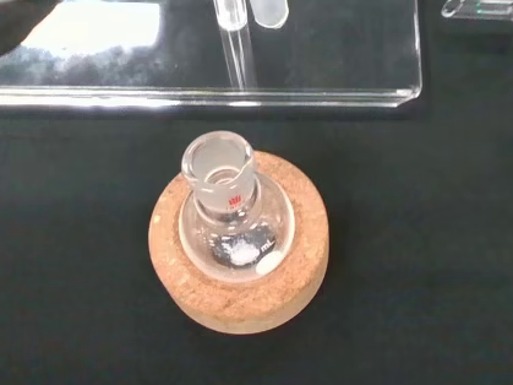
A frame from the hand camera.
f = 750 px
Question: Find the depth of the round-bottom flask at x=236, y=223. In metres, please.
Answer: I'd estimate 0.297 m.

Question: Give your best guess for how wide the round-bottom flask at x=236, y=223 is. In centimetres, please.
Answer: About 4.7 cm.

